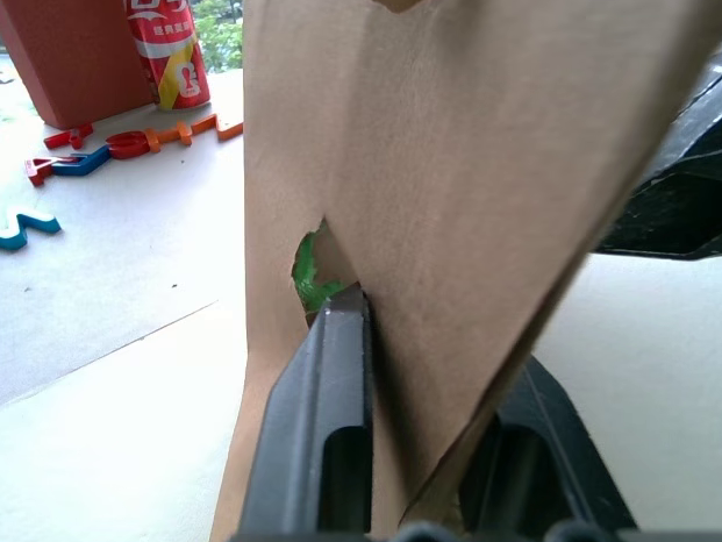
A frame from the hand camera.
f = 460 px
The distance between the lens and the bright green plush toy located at (312, 277) is 11.3 centimeters.
From the bright green plush toy located at (312, 277) to the paper located at (457, 169) it is 5.7 centimeters.
Comparing how far the spot at pixel (187, 50) and the paper located at (457, 169) are from the camera, the nearer is the paper located at (457, 169).
The spot at pixel (61, 519) lies at roughly 14.7 centimeters from the camera.
The camera is separated from the spot at pixel (328, 377) by 6.4 centimeters.
In this image, the depth of the spot at pixel (63, 287) is roughly 23.6 centimeters.
The Euclidean distance from the spot at pixel (179, 456) to the spot at pixel (364, 329) measures 12.1 centimeters.
